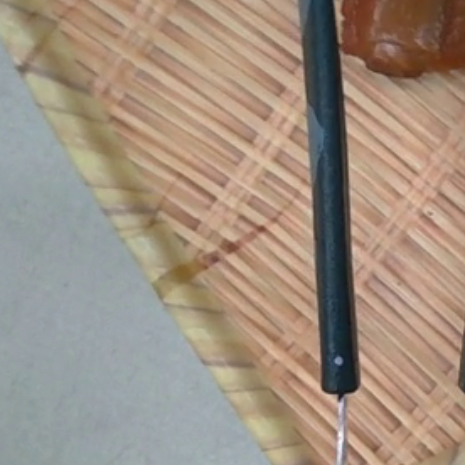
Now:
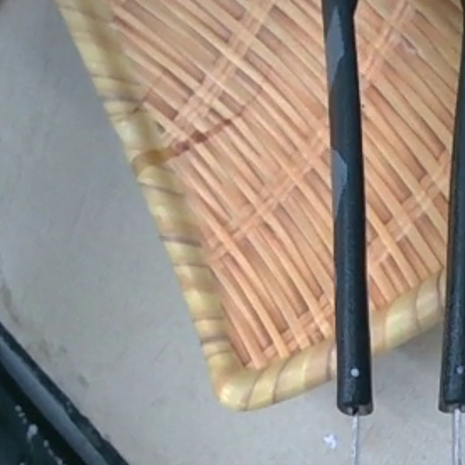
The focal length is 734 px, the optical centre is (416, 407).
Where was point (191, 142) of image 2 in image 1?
[220, 253]
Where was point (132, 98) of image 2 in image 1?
[145, 209]
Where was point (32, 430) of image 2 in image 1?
out of view
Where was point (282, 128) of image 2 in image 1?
hidden
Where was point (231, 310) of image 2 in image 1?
[306, 431]
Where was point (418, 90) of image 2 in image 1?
out of view
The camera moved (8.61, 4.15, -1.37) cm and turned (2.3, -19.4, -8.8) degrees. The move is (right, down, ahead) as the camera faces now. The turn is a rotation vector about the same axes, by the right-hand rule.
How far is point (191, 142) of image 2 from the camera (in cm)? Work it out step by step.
Same point in image 1: (220, 253)
Lens distortion: small
Without the rotation = (220, 253) rotated by (-2.3, 19.4, 8.8) degrees = (495, 279)
Disparity in x = 495 - 191 = 304 px
Pixels from centre = 495 - 416 = 79 px
Depth = (focal length * move right - pixels from centre * move ahead) / disparity = (734 * 8.61 - 79 * (-1.37)) / 304 = (6319.74 - (-108.23)) / 304 = 6427.97 / 304 = 21.1 cm
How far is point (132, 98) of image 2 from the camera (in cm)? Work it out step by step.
Same point in image 1: (145, 209)
Lens distortion: small
Without the rotation = (145, 209) rotated by (-2.3, 19.4, 8.8) degrees = (434, 232)
Disparity in x = 434 - 132 = 302 px
Pixels from centre = 434 - 416 = 18 px
Depth = (focal length * move right - pixels from centre * move ahead) / disparity = (734 * 8.61 - 18 * (-1.37)) / 302 = (6319.74 - (-24.66)) / 302 = 6344.4 / 302 = 21.0 cm
